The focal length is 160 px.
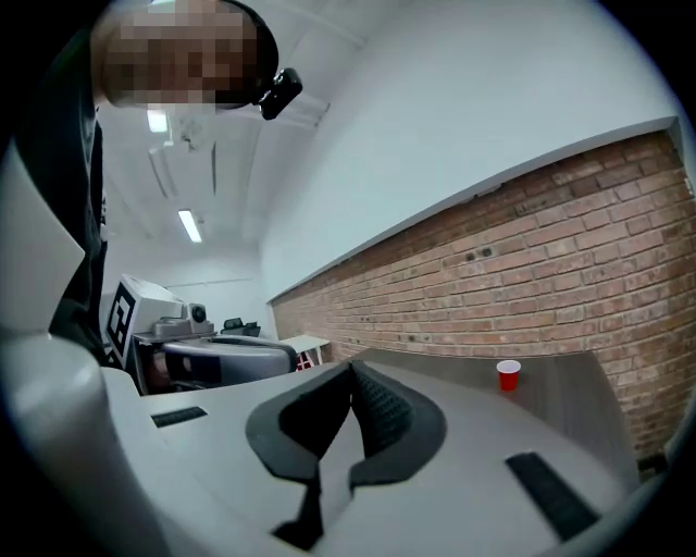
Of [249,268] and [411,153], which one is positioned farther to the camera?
[249,268]

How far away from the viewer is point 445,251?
0.704m

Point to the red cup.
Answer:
[507, 374]

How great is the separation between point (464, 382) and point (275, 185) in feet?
10.589

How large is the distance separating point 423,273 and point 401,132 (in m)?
0.735

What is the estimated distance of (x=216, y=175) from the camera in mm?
1830

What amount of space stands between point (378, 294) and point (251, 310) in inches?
145.03

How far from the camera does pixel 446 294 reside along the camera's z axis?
716 mm

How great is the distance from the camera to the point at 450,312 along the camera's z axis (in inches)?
27.59

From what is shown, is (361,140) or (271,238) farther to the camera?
(271,238)

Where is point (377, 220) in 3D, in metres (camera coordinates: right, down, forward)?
(0.145, -0.309, 0.839)

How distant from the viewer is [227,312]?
3.346 m

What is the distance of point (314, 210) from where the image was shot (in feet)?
4.574

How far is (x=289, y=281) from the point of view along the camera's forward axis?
6.844 feet

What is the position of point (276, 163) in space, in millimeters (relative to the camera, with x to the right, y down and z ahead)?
(-1062, -1653, 1966)

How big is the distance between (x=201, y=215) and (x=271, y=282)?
6.334ft

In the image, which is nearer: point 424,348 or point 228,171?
point 424,348

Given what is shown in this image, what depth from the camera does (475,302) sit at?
60.8 centimetres
